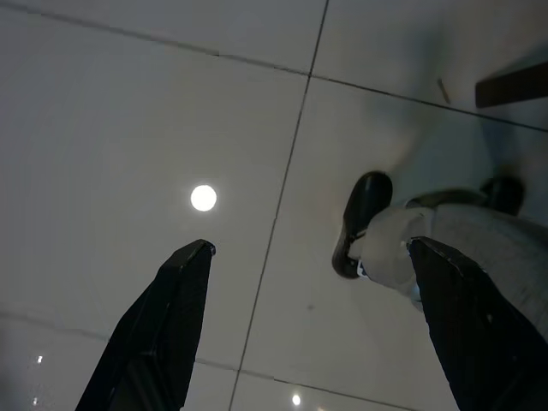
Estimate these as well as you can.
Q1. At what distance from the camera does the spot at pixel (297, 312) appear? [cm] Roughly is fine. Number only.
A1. 65

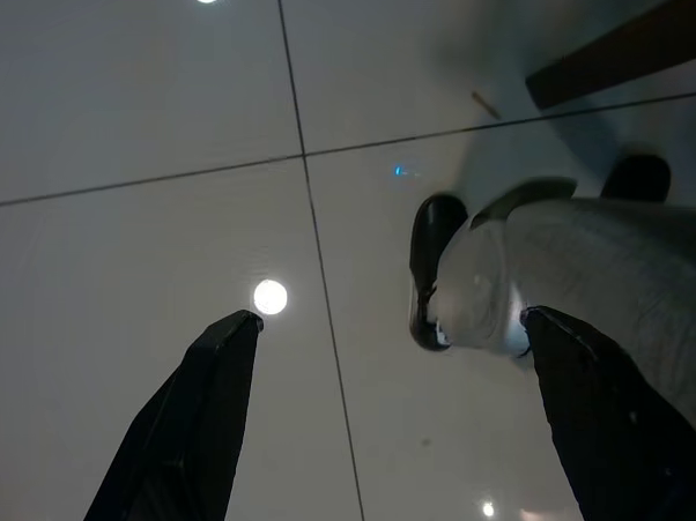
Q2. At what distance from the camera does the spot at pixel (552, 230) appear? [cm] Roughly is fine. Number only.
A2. 19

